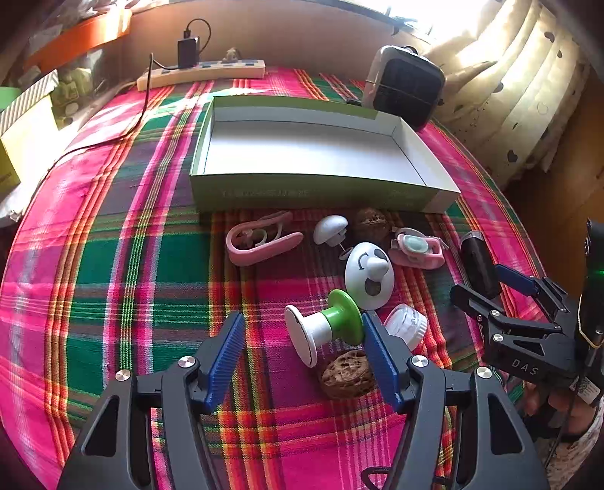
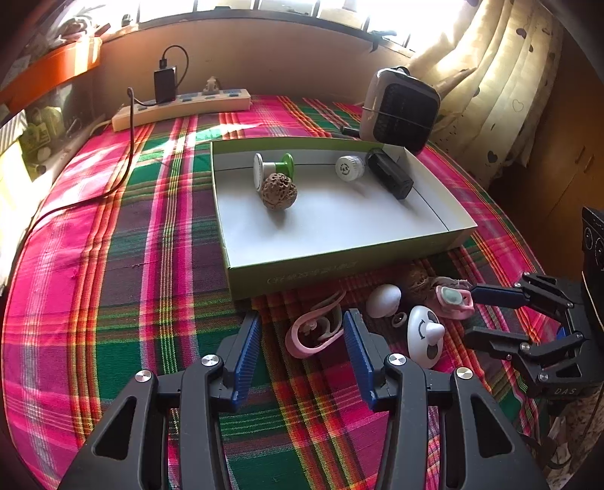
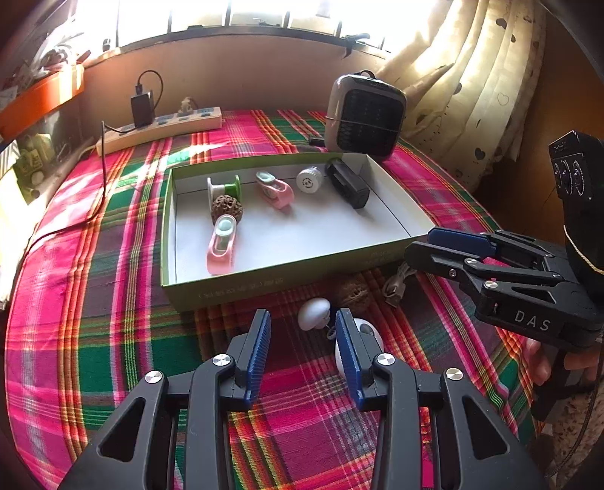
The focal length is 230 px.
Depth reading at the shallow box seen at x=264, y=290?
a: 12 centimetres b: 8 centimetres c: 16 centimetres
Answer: c
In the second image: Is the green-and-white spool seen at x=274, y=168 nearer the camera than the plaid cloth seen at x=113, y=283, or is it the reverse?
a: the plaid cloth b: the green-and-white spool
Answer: a
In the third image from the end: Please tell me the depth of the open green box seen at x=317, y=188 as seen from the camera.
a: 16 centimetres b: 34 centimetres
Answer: a
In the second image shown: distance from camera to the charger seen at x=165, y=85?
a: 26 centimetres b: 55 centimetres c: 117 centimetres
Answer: a
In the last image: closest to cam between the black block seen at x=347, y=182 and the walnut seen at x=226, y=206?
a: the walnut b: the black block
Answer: a
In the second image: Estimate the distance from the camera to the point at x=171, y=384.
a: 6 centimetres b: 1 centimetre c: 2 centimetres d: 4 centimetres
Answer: a
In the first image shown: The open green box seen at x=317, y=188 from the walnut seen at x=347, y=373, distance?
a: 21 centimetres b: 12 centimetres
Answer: b
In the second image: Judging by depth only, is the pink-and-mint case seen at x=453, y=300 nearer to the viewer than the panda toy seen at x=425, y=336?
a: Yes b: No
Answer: b
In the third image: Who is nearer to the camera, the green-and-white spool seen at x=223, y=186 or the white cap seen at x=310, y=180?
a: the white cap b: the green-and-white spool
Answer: b
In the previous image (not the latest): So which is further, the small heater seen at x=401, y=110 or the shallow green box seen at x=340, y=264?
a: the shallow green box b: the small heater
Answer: b
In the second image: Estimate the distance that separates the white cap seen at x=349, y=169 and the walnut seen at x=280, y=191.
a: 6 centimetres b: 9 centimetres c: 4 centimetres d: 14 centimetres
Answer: b
